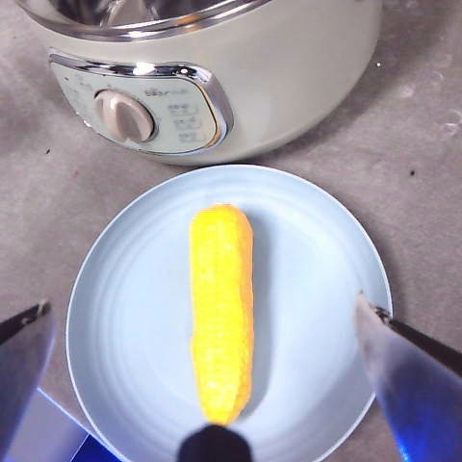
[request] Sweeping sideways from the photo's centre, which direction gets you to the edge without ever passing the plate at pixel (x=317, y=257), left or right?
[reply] left
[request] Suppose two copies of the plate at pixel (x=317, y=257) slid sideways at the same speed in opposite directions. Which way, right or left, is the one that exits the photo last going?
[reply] left
